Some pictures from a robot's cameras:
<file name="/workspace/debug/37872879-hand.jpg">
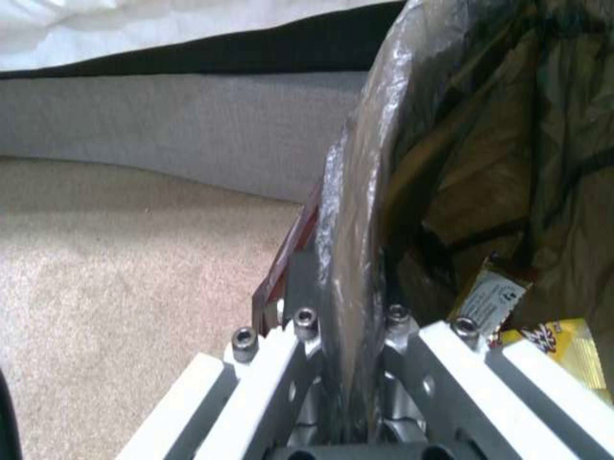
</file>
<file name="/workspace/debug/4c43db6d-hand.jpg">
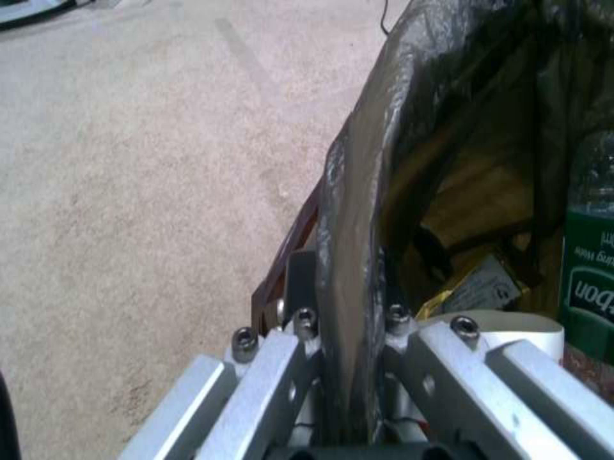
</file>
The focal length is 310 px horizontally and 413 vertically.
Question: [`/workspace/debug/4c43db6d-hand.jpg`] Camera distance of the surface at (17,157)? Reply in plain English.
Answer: The surface at (17,157) appears at a camera distance of 24.1 in.

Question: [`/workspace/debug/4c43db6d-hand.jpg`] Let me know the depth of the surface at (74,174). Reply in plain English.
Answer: The distance from the camera to the surface at (74,174) comes out to 23.0 in.

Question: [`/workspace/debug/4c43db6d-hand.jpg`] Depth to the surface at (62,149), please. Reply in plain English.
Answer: The photo places the surface at (62,149) at a depth of 24.7 in.

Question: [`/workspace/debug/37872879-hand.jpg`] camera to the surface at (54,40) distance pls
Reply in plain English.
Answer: The range from the camera to the surface at (54,40) is 16.2 in.

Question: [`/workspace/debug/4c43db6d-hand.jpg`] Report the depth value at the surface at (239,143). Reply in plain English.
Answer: Relative to the camera, the surface at (239,143) sits at a depth of 25.1 in.

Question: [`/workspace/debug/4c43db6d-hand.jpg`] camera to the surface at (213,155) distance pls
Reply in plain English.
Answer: Seen from the camera, the surface at (213,155) lies at a depth of 24.3 in.

